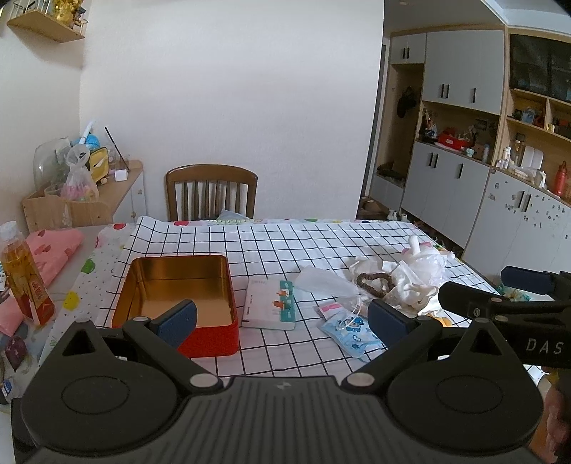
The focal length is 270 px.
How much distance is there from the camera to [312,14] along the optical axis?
40.74 inches

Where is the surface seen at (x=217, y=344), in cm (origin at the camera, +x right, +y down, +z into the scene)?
(-9.1, 14.8, 34.2)

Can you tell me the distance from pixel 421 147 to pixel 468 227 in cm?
99.5

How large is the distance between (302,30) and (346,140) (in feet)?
2.248

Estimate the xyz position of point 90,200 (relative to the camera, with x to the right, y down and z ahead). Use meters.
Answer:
(-0.625, -0.122, 0.700)

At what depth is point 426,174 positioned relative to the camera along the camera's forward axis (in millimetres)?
2430

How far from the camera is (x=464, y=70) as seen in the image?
66.16 inches

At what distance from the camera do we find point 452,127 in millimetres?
2266

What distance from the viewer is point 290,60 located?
1.143 meters

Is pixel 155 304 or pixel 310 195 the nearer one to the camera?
pixel 155 304

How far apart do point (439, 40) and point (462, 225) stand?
1933 mm

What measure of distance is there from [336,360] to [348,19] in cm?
160.4

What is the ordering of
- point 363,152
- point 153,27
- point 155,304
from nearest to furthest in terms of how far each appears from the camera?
point 155,304 → point 153,27 → point 363,152

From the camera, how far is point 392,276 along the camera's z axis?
0.527 m

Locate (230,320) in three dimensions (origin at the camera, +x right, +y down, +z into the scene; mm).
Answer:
(-88, 138, 425)

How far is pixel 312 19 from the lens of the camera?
1.052 m

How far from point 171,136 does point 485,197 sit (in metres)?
2.356

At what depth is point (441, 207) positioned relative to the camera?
228.4 cm

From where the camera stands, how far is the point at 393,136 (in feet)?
10.163

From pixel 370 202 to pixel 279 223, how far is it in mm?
2704

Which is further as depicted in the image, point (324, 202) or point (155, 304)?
point (324, 202)

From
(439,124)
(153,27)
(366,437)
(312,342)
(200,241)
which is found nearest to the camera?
(366,437)
